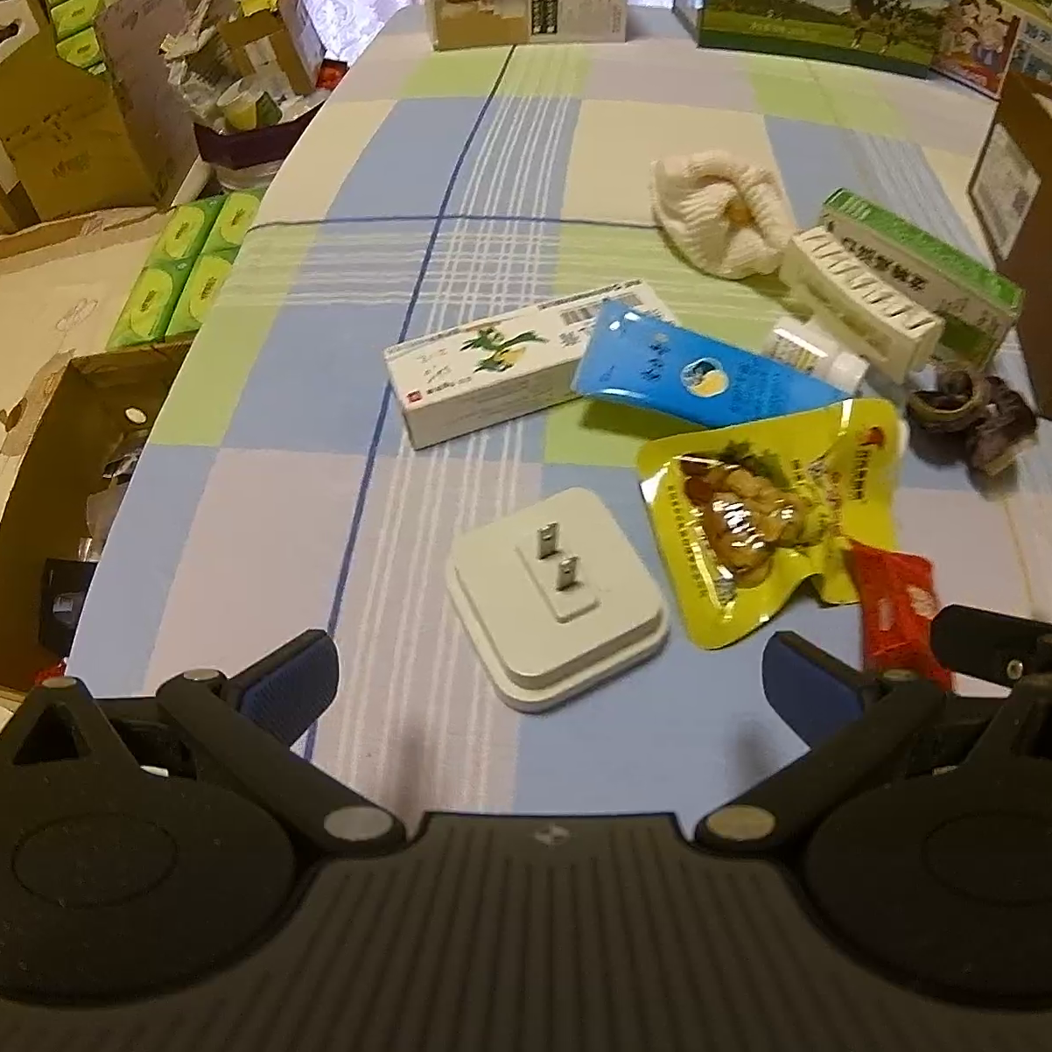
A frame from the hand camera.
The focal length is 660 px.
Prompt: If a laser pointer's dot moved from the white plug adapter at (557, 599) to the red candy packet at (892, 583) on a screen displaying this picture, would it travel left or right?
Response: Right

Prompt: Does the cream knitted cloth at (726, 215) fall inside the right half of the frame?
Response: Yes

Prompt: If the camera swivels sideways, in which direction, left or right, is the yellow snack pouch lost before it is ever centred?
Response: Left

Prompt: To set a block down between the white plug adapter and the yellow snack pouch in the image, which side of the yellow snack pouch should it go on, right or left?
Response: Left

